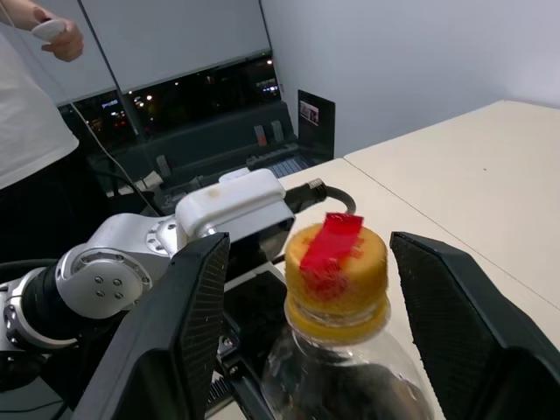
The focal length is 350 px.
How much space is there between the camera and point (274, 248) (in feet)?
0.51

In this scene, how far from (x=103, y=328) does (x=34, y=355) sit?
2.32 inches

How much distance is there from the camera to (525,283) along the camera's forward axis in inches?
12.85

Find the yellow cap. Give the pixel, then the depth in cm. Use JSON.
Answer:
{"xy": [337, 268], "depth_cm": 8.2}

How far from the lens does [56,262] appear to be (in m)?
0.25

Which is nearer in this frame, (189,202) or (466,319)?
(466,319)

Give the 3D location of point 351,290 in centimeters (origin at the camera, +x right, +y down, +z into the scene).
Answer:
(1.8, 2.1, 8.2)

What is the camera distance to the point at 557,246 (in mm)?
357

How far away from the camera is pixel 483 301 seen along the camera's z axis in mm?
64

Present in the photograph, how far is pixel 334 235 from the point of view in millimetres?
93

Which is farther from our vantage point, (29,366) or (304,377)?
(29,366)

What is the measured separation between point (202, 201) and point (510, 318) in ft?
0.33

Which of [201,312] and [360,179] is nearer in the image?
[201,312]

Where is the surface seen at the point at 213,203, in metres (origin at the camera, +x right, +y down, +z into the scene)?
(-0.022, 0.000, 0.129)

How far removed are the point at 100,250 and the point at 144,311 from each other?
0.17 m

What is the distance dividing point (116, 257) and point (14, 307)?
100mm

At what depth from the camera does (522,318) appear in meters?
0.06

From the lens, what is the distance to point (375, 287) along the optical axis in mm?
84
